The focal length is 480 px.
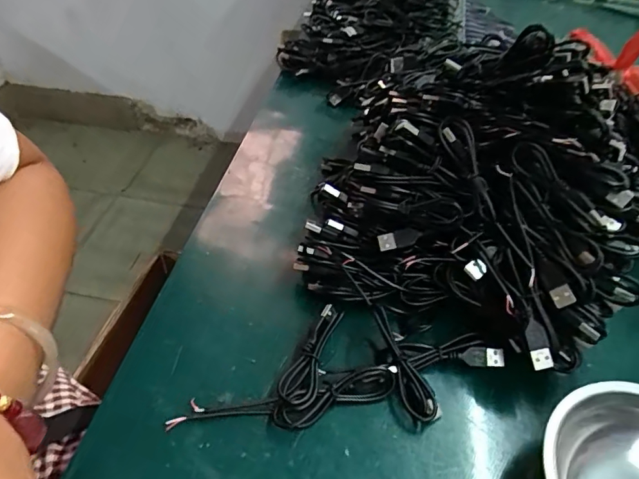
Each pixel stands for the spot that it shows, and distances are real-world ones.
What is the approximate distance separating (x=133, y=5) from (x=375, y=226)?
1.399 meters

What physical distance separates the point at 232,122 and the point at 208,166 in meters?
0.178

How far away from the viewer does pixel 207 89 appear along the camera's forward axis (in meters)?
1.591

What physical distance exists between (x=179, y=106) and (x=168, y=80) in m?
0.097

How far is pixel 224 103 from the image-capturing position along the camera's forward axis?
1.614 metres

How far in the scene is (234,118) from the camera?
5.377 feet

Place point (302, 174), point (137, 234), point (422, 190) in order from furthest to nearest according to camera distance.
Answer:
1. point (137, 234)
2. point (302, 174)
3. point (422, 190)

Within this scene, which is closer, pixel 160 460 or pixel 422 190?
pixel 160 460

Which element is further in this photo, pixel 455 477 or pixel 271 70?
pixel 271 70

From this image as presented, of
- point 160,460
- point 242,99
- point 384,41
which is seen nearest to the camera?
point 160,460

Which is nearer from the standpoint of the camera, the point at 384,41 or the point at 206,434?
the point at 206,434

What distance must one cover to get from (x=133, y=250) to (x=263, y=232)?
3.458 ft

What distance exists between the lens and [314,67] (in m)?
0.607

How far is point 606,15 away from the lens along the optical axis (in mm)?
1037

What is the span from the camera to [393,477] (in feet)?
0.909

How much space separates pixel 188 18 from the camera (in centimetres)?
141.1

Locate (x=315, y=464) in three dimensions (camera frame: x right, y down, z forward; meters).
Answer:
(-0.002, 0.132, 0.280)

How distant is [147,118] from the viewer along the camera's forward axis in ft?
5.700

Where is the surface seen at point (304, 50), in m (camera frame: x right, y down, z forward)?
(-0.020, -0.252, 0.636)

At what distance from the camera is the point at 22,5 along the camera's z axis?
141.6 centimetres

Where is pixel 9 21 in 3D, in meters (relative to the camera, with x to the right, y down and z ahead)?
(-0.941, -0.662, 1.446)

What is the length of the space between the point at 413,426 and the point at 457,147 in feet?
0.632

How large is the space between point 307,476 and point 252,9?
4.135 feet
